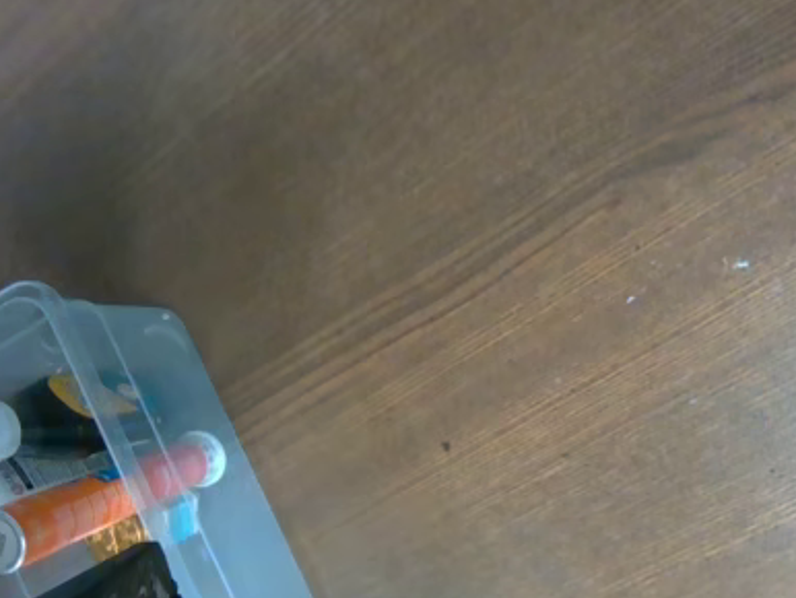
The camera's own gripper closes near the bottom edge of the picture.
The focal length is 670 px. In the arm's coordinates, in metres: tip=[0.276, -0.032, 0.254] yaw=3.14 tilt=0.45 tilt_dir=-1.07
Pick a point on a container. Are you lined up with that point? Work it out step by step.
Container: pixel (29, 337)
Where the gripper would land: (609, 383)
Gap right in the picture ≈ -0.294 m
Gap up in the picture ≈ 0.024 m
Picture right, in the arm's axes = (cos(yaw), sin(yaw)) = (cos(3.14), sin(3.14)) = (-1.000, 0.002)
Picture up, in the arm's axes = (-sin(yaw), cos(yaw)) = (-0.002, -1.000)
Move = gap right × picture right + gap up × picture up = -0.294 × (-1.000, 0.002) + 0.024 × (-0.002, -1.000) = (0.294, -0.025) m
New position = tip + move = (0.276, -0.032) + (0.294, -0.025) = (0.570, -0.057) m
Distance to move = √(0.294² + (-0.025)²) = 0.295 m
Lined up (within 0.02 m)? 0.295 ≥ 0.02, so no
